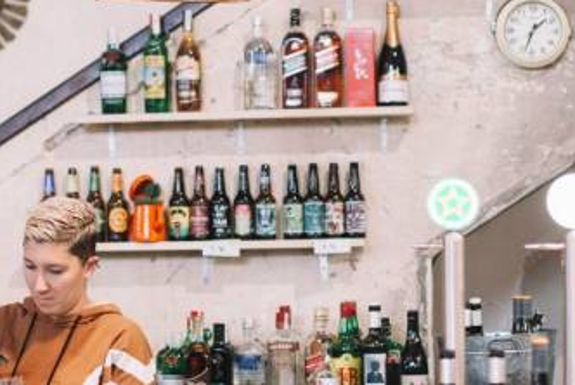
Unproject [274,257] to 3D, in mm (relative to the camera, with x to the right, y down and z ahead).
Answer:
(-49, 243, 5397)

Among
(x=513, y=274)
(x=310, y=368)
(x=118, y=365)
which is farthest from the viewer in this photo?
(x=513, y=274)

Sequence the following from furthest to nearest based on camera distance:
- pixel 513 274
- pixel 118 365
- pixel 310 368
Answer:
pixel 513 274 > pixel 310 368 > pixel 118 365

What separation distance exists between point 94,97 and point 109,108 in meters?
0.14

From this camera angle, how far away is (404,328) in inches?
208

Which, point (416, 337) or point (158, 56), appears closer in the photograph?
point (416, 337)

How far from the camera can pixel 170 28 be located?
5.42 metres

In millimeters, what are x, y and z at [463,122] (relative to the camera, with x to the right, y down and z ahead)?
(643, -257, 5309)

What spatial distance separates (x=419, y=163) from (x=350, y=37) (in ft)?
1.74

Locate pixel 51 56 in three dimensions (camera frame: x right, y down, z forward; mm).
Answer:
(-971, -559, 5897)

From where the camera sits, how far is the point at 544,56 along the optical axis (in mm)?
5276

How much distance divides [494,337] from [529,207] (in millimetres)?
2176

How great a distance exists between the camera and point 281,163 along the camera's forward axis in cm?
540

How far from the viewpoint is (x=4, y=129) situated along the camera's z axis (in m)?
5.44

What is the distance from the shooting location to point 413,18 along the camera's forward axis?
17.5 ft

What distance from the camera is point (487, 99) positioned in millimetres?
5304

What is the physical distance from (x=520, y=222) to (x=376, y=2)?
173 cm

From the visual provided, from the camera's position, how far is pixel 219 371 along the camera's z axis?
5.19m

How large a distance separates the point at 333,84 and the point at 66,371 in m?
2.00

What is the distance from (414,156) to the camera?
5337 mm

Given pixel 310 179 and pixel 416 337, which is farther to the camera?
pixel 310 179

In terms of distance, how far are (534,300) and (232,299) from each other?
1.69 m
